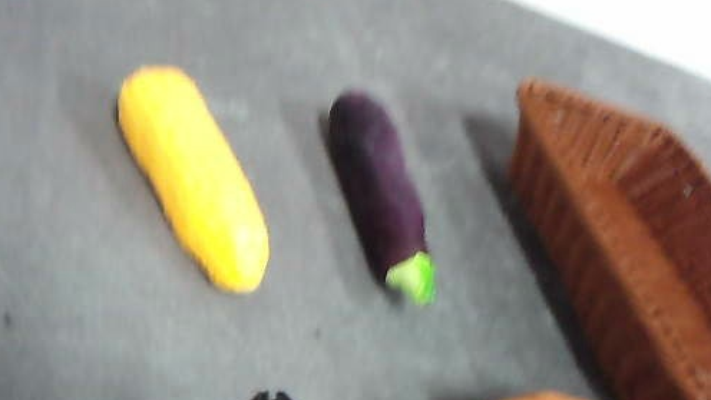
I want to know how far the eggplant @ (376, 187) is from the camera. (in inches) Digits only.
15.0
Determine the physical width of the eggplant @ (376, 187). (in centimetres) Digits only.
4.2
